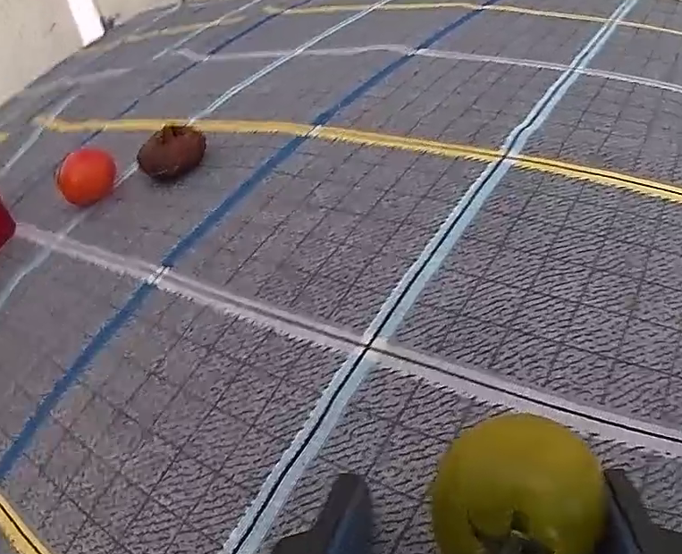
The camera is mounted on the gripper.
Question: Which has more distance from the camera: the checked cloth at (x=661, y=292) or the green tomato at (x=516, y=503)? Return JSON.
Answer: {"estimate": "checked cloth"}

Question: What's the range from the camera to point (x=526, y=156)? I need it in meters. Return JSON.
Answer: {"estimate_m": 0.220}

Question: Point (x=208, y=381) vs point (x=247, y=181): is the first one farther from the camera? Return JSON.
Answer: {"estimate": false}

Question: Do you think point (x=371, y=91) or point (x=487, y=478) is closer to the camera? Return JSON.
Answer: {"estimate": "point (x=487, y=478)"}

